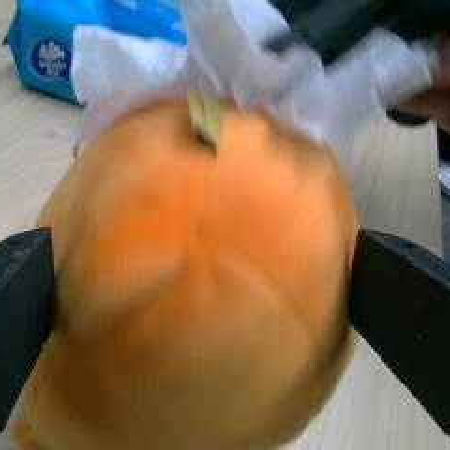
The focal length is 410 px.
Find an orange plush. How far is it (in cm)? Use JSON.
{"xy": [197, 349], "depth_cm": 7.7}
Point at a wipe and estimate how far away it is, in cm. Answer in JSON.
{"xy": [132, 70], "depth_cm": 12.1}
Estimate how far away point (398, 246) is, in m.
0.083
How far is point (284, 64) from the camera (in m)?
0.103
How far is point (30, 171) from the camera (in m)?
0.249
